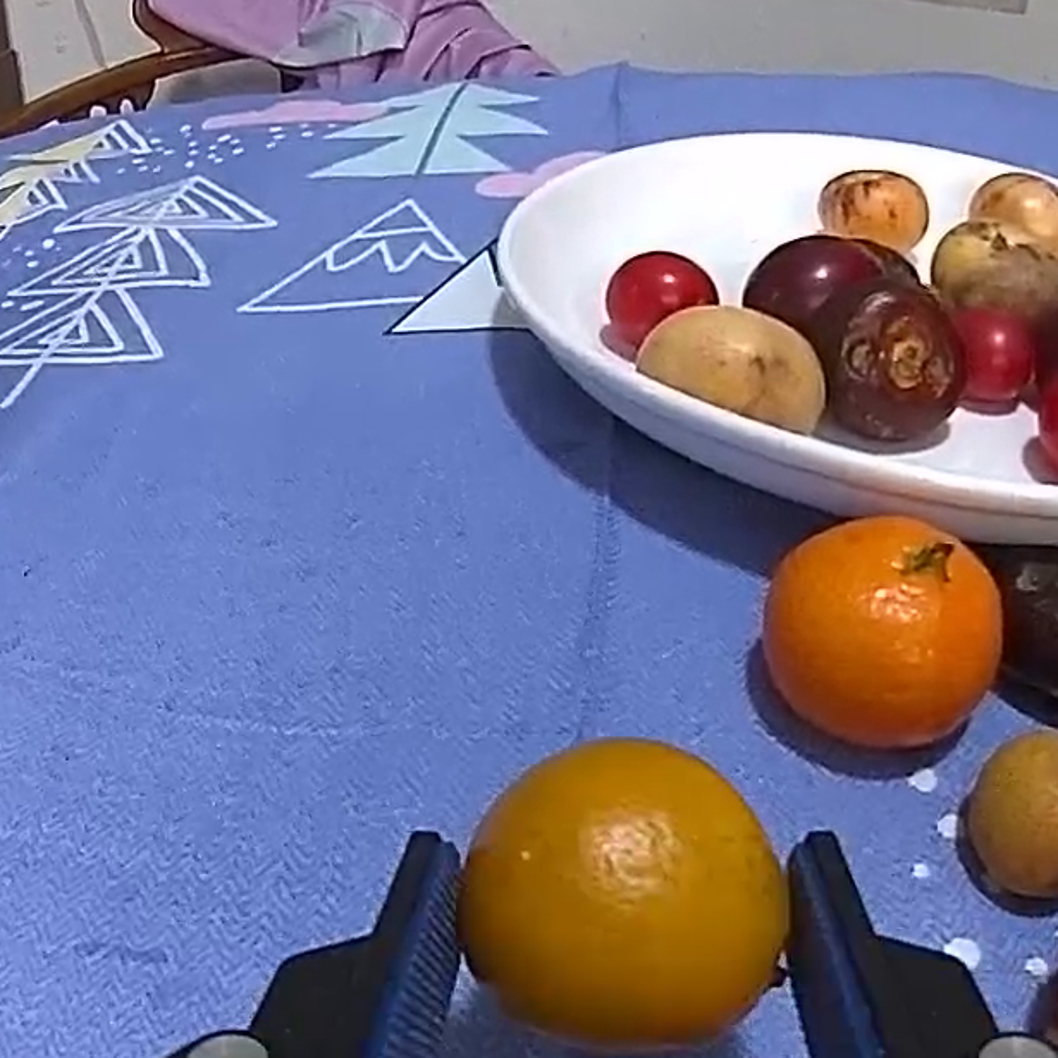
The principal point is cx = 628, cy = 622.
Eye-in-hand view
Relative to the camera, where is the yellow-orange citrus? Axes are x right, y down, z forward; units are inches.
(0.0, 1.2, 4.1)

